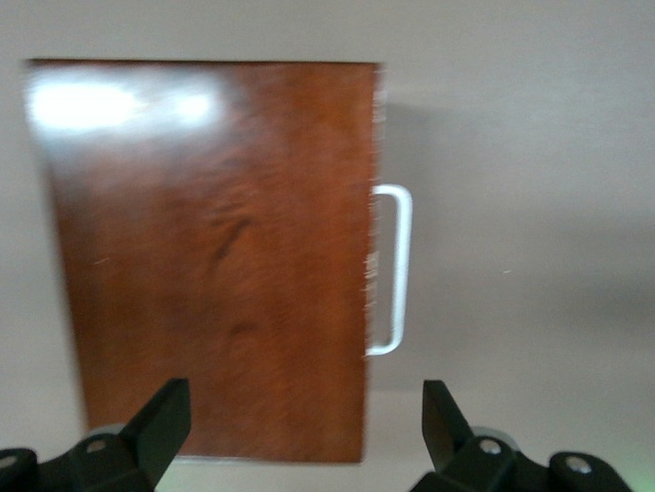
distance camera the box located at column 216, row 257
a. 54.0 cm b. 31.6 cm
b. 31.6 cm

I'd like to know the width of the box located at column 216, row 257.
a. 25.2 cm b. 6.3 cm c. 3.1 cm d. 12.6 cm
a. 25.2 cm

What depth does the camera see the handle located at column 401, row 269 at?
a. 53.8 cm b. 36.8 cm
a. 53.8 cm

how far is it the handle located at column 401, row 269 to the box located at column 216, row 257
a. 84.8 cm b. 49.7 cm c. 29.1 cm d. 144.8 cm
c. 29.1 cm

